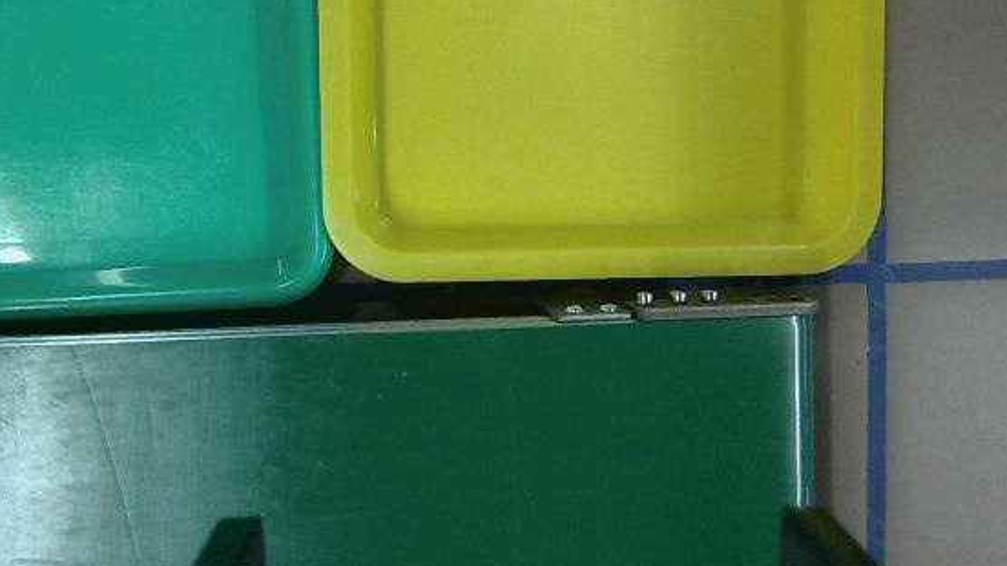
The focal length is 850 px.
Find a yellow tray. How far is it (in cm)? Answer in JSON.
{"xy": [597, 26], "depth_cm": 42.0}
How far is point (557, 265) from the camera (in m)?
0.398
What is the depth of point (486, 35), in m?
0.417
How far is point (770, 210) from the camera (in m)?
0.429
